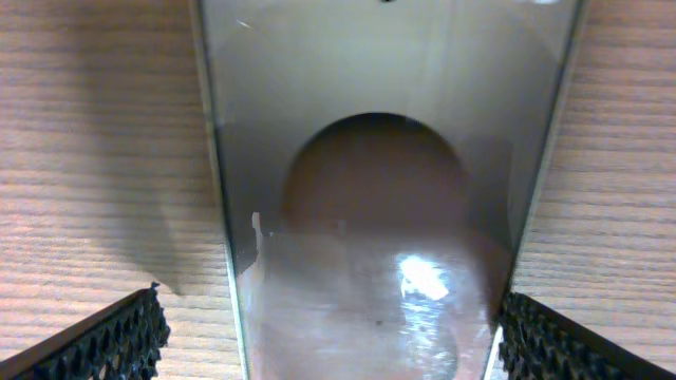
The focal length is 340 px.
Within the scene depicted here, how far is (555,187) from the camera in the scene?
9.2cm

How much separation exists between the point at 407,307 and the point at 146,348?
7.2 centimetres

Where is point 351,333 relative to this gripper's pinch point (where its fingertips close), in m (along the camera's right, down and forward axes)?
(0.004, 0.011, 0.012)

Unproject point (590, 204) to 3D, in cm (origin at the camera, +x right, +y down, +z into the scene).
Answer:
(6.9, 0.4, 9.4)

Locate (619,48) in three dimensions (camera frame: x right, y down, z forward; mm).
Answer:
(65, -33, 79)

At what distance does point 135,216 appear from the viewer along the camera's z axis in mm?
97

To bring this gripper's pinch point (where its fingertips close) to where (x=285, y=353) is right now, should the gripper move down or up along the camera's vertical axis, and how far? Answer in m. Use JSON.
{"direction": "down", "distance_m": 0.020}

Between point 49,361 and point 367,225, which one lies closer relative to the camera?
point 49,361

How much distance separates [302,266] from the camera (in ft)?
0.327

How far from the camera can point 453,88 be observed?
0.266 ft

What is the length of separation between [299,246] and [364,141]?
0.115 feet

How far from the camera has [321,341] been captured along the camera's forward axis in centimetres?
10.9

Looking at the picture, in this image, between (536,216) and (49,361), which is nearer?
(49,361)

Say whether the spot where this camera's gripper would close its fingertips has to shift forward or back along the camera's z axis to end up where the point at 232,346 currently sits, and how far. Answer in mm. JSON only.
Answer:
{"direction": "forward", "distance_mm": 21}

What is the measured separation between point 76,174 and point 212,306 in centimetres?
5.5

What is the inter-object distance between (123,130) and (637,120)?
0.430 ft

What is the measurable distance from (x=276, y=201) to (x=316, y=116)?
2.5cm

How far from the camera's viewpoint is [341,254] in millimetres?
98

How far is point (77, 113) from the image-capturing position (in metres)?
0.086

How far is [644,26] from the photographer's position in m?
0.077

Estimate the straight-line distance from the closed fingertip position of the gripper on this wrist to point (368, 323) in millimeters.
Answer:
16

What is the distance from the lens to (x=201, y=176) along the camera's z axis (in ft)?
0.304

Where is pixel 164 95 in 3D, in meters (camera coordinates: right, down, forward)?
(-0.044, -0.024, 0.085)

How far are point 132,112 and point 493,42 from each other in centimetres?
8.9
